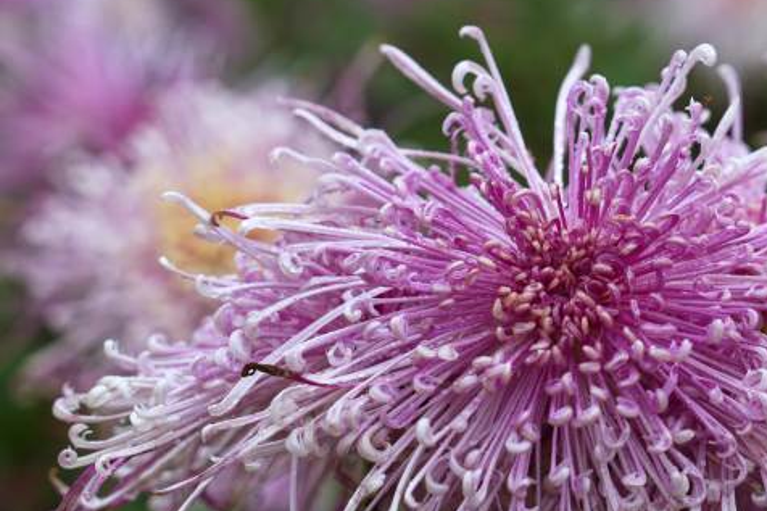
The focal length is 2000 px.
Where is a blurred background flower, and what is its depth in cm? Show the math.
Position in the image: (144, 228)
Edges: (24, 373), (269, 89)
Apparent size = √((269 − 24)² + (373 − 89)²) = 375 px
Real size ≈ 9.3 cm
Depth = focal length × real size ÷ apparent size = 2000 × 9.3 ÷ 375 = 49.6 cm
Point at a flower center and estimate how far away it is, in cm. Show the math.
Position in the image: (558, 290)
Edges: (530, 361), (587, 229)
Apparent size = √((587 − 530)² + (361 − 229)²) = 144 px
Real size ≈ 2.3 cm
Depth = focal length × real size ÷ apparent size = 2000 × 2.3 ÷ 144 = 31.9 cm
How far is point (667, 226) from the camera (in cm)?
31.3
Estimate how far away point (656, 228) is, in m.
0.312
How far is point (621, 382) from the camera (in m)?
0.306
